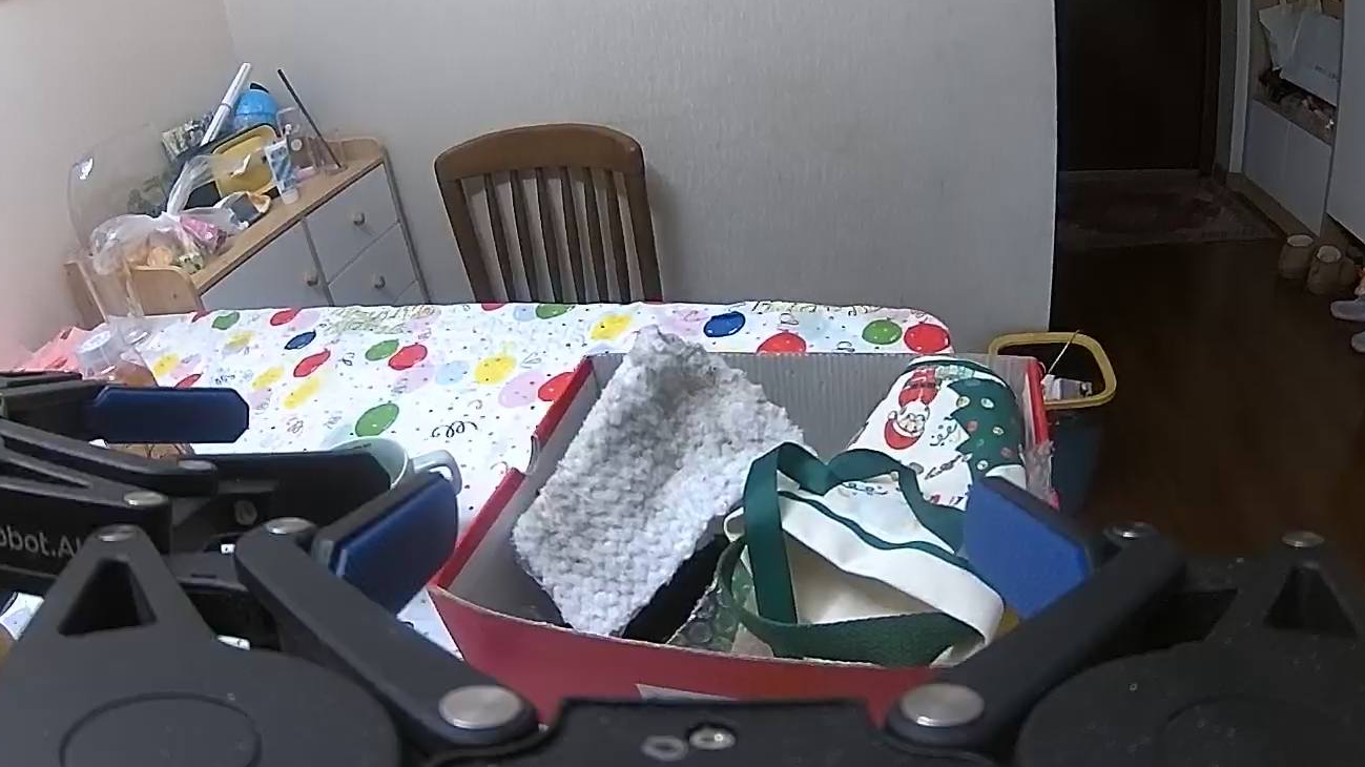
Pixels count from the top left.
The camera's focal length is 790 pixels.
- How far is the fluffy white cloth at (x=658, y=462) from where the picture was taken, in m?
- 0.382 m
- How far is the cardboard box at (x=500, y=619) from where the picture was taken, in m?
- 0.304 m
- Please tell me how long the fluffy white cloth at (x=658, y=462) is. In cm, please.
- 14.9 cm
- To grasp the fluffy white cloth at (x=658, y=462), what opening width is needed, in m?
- 0.079 m
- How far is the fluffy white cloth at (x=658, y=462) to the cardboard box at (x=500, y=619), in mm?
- 114 mm
